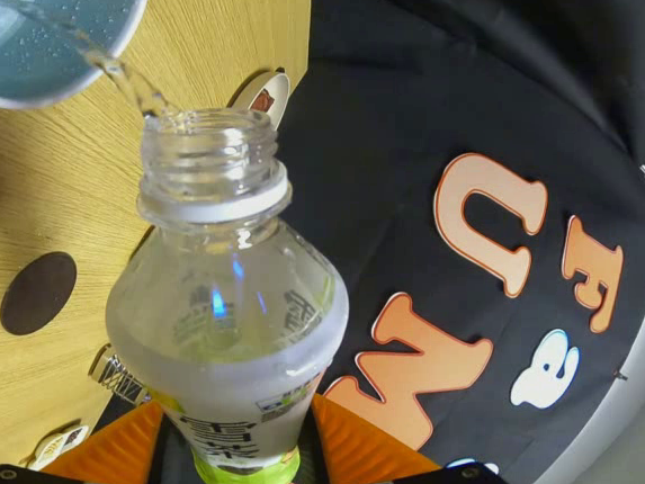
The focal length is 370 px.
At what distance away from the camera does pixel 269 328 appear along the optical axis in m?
0.074

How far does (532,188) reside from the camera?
0.817 metres

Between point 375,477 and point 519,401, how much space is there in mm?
872

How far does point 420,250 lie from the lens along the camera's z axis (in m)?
0.737

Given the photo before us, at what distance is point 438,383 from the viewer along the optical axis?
68.5cm

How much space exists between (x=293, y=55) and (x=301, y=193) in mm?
320

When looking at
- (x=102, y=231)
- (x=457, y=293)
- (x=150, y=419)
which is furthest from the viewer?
(x=457, y=293)

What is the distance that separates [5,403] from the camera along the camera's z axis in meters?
0.234

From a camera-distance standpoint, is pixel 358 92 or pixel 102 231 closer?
pixel 102 231

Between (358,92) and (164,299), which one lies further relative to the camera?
(358,92)

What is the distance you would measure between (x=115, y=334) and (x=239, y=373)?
0.108 ft

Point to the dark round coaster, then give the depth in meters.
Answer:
[39, 294], 0.248 meters

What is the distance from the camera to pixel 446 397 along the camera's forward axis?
0.683 meters

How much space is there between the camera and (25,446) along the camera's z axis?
0.996 ft

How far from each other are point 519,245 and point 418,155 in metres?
0.335

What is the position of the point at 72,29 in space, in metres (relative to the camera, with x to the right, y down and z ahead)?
(-0.090, -0.097, 0.095)

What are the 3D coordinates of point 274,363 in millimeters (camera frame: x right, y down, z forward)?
(-9, 29, 73)

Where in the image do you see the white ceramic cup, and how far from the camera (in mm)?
(24, 2), 89 mm

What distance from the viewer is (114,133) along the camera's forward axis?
0.253 m

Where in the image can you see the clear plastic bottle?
(222, 320)
